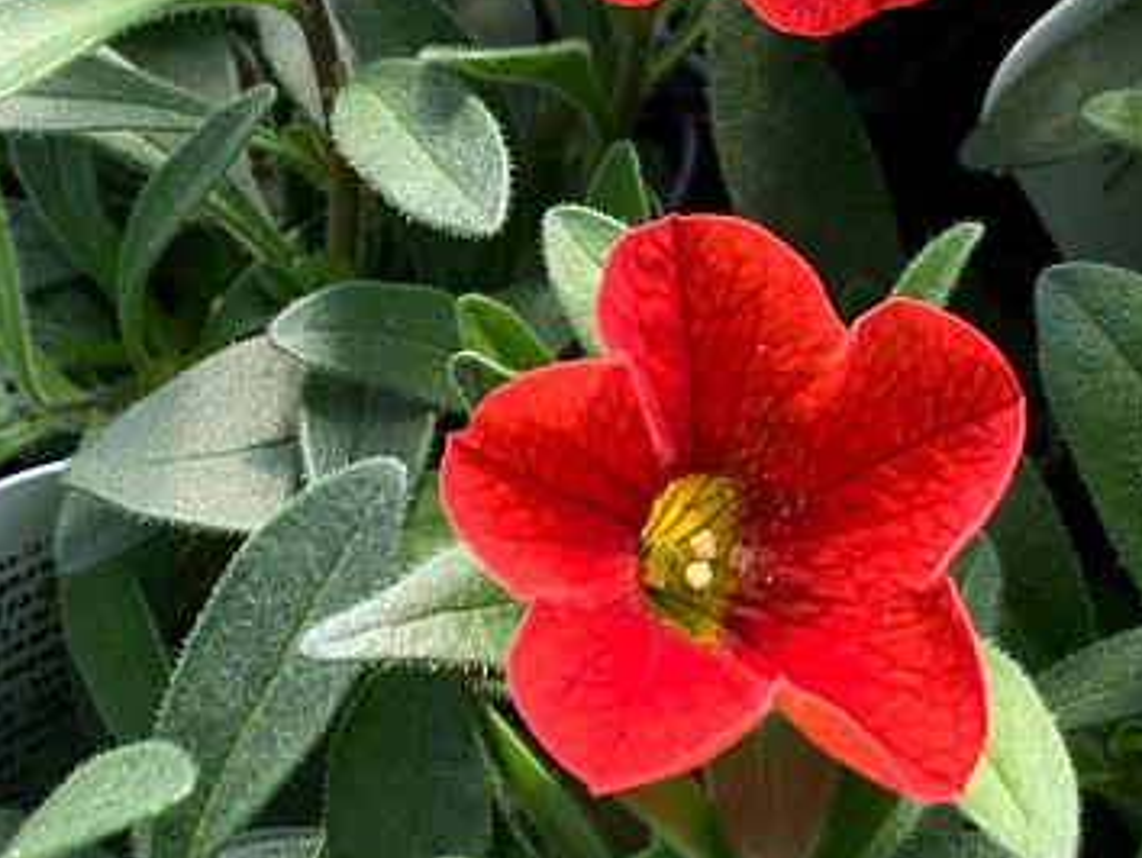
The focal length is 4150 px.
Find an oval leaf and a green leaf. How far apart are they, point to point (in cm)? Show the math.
Oval leaf: pixel (427, 146), depth ≈ 22.3 cm
Green leaf: pixel (259, 682), depth ≈ 20.8 cm
Difference in the image plane ≈ 2.8 cm
Depth difference = 22.3 - 20.8 = 1.5 cm
Total distance = √(difference in the image plane² + depth difference²) = √(2.8² + 1.5²) = 3.2 cm
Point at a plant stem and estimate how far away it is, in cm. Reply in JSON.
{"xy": [320, 69], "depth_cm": 23.7}
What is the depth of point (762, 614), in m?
0.20
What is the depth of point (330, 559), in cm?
20.6
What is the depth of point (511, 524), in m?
0.19
